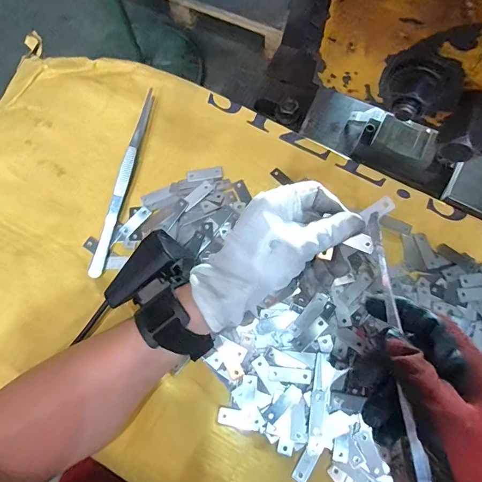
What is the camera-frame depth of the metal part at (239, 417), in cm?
30.6
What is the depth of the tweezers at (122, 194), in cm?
36.0
